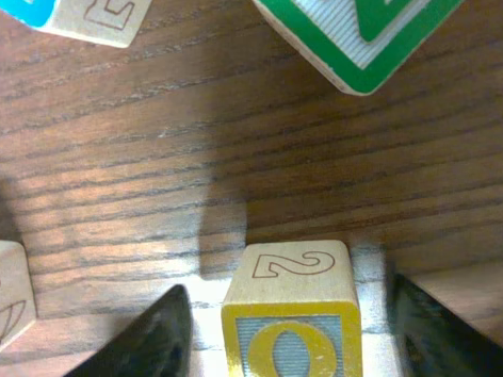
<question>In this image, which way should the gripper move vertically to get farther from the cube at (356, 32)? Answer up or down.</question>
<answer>Down.</answer>
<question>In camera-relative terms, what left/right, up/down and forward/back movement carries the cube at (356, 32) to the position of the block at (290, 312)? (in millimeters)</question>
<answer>Left 11 mm, down 52 mm, forward 15 mm.</answer>
